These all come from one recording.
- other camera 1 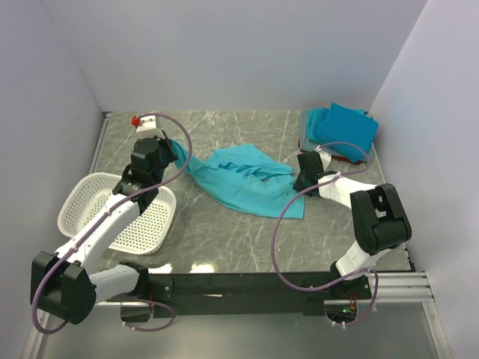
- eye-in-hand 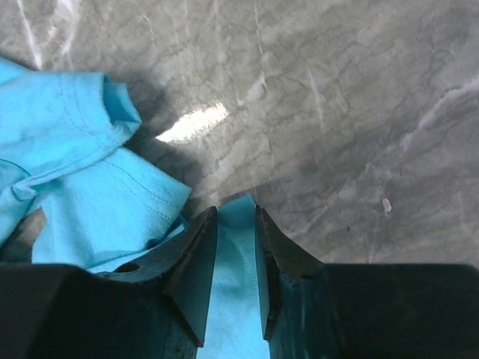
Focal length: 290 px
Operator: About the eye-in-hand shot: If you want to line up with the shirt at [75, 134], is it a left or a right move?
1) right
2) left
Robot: 2) left
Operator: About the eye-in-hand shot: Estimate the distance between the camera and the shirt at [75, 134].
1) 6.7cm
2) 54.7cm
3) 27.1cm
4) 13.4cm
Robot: 4) 13.4cm
